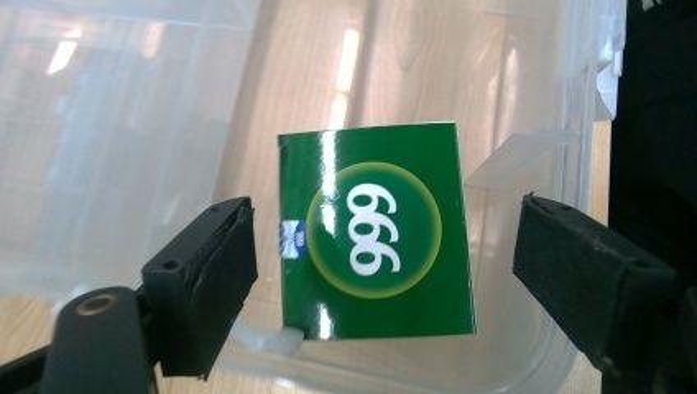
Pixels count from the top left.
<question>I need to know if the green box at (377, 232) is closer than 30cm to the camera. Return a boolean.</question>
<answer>True</answer>
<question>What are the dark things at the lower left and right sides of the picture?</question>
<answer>They are the black fingers of your gripper.</answer>
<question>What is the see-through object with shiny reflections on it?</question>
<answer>It is a clear plastic container.</answer>
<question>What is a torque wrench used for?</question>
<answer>A torque wrench is used to tighten a bolt or nut to a set torque.</answer>
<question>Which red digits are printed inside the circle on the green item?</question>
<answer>The digits inside the circle are white, not red.</answer>
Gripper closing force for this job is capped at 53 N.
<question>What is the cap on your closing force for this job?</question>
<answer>53 N</answer>
